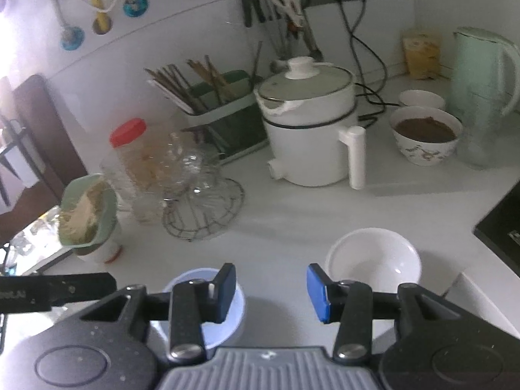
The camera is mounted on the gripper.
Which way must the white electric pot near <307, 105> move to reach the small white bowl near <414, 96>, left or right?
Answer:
Right.
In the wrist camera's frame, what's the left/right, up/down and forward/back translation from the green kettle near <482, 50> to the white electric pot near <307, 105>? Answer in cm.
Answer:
39.3 cm left, then 17.6 cm down, then 0.6 cm back.
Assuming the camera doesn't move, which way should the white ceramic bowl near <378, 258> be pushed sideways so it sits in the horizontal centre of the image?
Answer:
Left.
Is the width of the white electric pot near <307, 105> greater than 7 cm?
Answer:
Yes.
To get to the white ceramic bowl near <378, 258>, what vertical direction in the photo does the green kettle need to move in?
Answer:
Down.
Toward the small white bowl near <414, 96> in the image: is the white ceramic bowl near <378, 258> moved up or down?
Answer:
Up.
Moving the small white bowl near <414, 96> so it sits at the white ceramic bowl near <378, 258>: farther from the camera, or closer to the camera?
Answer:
Closer.
